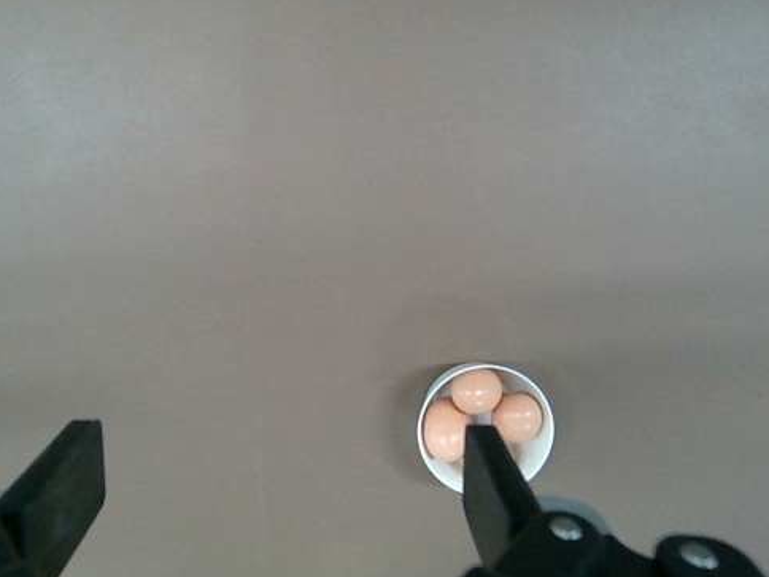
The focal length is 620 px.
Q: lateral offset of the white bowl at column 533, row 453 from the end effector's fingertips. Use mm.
right 193 mm
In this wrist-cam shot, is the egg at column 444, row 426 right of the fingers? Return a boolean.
true
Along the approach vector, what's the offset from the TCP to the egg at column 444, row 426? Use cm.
34.8 cm
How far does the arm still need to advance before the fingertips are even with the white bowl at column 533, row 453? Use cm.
35.1 cm
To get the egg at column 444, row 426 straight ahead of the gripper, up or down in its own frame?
down
